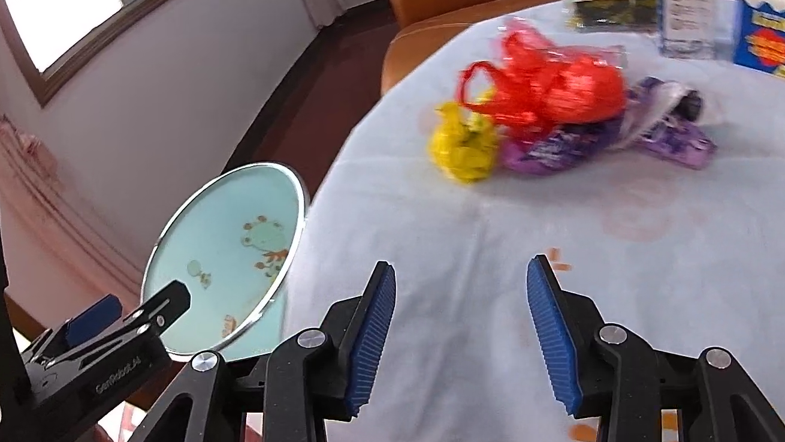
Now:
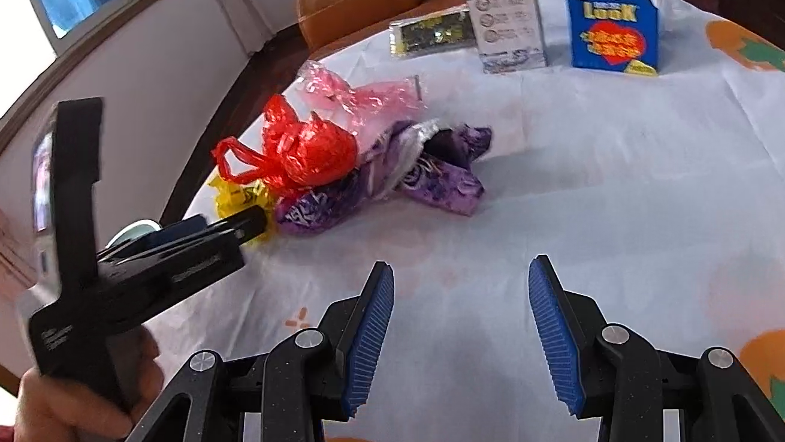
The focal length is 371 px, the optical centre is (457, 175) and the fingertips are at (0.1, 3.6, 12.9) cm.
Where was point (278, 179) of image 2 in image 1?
[525, 114]
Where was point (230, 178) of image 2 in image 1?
[470, 107]
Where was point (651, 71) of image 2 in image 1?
out of view
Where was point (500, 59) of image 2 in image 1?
[678, 45]
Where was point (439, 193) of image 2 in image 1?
[675, 147]
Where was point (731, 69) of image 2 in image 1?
out of view
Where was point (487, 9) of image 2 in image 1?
[678, 0]
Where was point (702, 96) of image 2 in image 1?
out of view
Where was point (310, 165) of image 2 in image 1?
[596, 98]
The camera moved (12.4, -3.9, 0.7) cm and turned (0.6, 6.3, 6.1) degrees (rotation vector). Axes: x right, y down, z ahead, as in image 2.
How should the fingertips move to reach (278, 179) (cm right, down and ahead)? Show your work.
In image 1: (525, 114)
Lens distortion: too large to triangulate
Estimated depth ~ 21.2 cm
Right of the camera ~ -11.1 cm
Down from the camera ~ 0.2 cm
Offset = (right, down, depth) - fingertips = (-11.1, 0.2, 21.2) - (0.1, 3.6, 12.9) = (-11.2, -3.4, 8.3) cm
Between the fingers? no
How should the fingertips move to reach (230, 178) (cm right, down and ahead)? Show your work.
In image 1: (470, 107)
Lens distortion: too large to triangulate
Estimated depth ~ 20.3 cm
Right of the camera ~ -14.3 cm
Down from the camera ~ 0.2 cm
Offset = (right, down, depth) - fingertips = (-14.3, 0.2, 20.3) - (0.1, 3.6, 12.9) = (-14.4, -3.4, 7.4) cm
Between the fingers? no
